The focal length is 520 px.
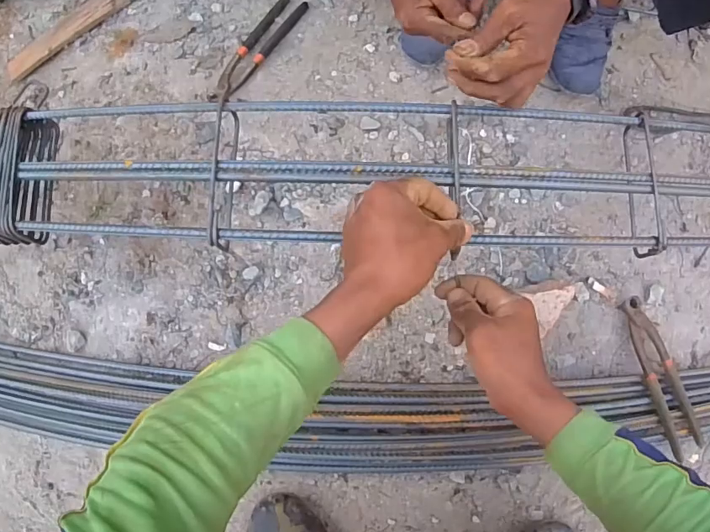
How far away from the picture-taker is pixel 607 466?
1.134 feet

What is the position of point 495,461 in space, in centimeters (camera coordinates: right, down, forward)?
(16.9, 24.6, 59.2)

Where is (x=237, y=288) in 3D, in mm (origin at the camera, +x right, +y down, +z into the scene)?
(-150, 29, 644)

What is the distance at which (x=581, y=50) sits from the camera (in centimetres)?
66.3

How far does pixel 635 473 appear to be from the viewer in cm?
33.1

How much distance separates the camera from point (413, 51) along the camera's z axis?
2.377 feet

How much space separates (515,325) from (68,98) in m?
0.741

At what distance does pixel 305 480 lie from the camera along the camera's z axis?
0.584m

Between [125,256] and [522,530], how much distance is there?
2.044 feet

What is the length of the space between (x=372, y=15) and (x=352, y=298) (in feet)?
1.829

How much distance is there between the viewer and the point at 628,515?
328 mm

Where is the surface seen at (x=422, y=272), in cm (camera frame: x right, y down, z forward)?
(4.9, 0.5, 37.2)

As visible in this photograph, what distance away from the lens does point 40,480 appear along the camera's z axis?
0.570m

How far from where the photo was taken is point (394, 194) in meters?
0.380

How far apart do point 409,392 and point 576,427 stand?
0.886 ft

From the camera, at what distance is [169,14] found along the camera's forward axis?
29.00 inches
